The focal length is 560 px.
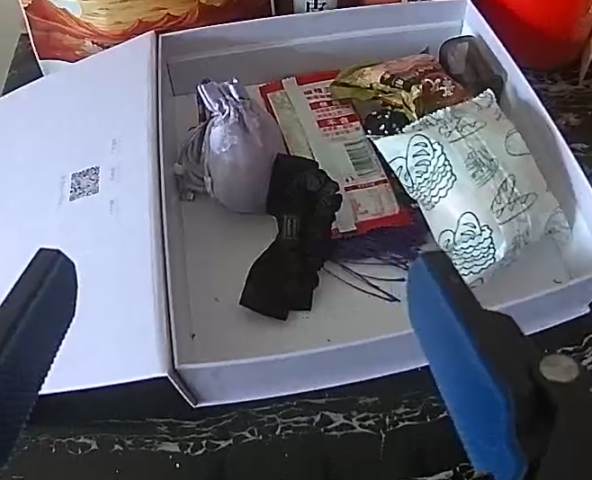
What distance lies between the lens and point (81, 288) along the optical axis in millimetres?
254

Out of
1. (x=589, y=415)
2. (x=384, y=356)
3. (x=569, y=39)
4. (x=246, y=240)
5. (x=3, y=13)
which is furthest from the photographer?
(x=3, y=13)

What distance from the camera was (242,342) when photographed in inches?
11.50

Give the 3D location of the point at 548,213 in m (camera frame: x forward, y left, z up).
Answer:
(0.276, -0.135, 0.008)

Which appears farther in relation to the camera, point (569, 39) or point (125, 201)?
point (569, 39)

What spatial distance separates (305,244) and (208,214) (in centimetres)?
6.7

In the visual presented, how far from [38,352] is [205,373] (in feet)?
0.49

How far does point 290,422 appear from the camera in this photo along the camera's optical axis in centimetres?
27.4

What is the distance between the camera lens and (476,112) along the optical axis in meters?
0.30

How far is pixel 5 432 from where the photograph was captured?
0.07 m

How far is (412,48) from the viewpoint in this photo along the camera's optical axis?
1.278ft

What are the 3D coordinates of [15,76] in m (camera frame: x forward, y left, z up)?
(0.406, 0.236, 0.128)

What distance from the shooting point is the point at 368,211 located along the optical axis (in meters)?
0.32

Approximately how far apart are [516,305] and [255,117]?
0.576 feet

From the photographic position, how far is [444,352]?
10.1 centimetres

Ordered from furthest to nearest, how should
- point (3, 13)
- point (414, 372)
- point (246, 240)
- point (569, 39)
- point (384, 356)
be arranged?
1. point (3, 13)
2. point (569, 39)
3. point (246, 240)
4. point (414, 372)
5. point (384, 356)

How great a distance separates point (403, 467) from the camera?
0.856 feet

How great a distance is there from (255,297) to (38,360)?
0.20 meters

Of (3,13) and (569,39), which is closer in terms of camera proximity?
(569,39)

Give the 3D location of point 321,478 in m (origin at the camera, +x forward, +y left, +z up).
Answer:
(0.259, -0.015, -0.121)

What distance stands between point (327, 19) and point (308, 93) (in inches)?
2.09

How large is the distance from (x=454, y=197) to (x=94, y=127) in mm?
206

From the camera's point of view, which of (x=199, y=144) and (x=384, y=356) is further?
(x=199, y=144)
